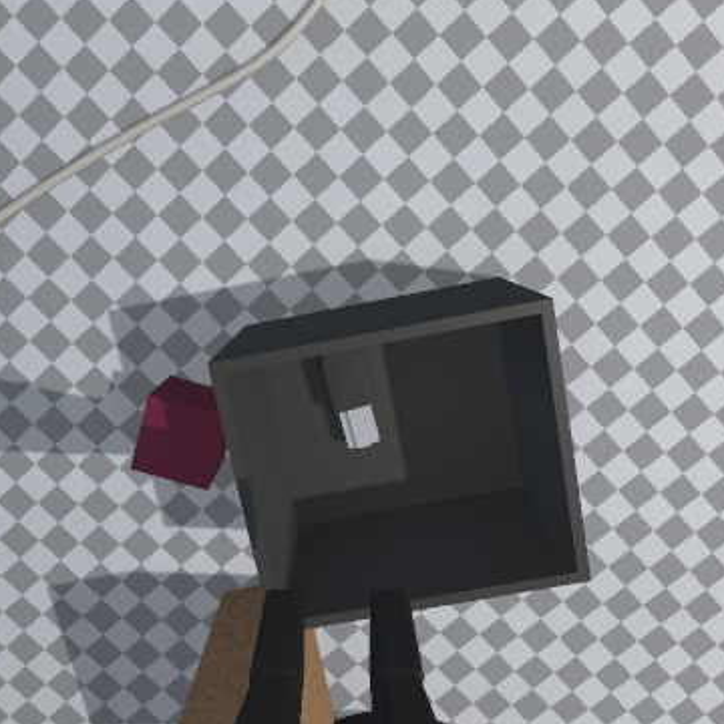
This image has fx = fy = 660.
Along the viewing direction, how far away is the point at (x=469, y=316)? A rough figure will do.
7 inches

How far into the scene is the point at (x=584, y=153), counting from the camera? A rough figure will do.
9 inches

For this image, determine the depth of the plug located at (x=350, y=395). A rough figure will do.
9 inches

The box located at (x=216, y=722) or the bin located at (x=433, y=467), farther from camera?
the bin

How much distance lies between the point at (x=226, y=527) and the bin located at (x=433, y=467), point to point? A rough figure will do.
3 inches

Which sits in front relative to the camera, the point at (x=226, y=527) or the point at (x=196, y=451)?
the point at (x=196, y=451)

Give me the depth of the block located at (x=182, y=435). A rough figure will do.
9 inches

